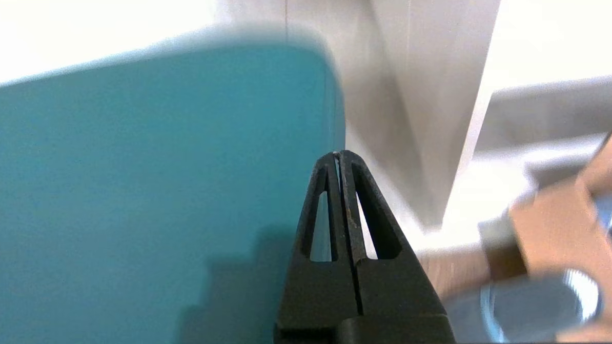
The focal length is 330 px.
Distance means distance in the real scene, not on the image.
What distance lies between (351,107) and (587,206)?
685 millimetres

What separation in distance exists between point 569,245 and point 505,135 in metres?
0.302

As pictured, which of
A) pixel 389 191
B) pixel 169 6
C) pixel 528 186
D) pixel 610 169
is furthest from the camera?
pixel 169 6

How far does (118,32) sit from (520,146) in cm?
187.2

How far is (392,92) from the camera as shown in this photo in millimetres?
1073

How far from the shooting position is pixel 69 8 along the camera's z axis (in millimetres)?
2063

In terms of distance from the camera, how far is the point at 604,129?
69.8 centimetres

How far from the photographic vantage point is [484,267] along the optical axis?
2.293ft

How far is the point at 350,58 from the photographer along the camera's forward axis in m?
1.233

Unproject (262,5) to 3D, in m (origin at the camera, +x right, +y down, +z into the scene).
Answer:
(-0.207, -0.787, 1.573)

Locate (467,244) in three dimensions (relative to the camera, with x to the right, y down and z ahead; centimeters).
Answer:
(36.2, 16.2, 73.5)

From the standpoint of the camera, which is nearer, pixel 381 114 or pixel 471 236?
pixel 471 236

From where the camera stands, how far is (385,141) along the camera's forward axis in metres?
0.958

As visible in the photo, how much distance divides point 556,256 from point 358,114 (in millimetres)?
656

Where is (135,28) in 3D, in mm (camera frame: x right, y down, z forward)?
(-866, -730, 1703)

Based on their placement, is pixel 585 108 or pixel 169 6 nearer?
pixel 585 108

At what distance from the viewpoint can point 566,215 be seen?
1.774 ft

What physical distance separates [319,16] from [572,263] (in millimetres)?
1327

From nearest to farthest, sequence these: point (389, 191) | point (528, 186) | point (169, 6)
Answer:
1. point (528, 186)
2. point (389, 191)
3. point (169, 6)

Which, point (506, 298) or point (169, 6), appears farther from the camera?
point (169, 6)

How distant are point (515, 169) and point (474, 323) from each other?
0.329 meters

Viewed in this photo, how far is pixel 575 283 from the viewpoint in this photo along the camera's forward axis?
479 mm

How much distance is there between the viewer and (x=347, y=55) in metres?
1.250
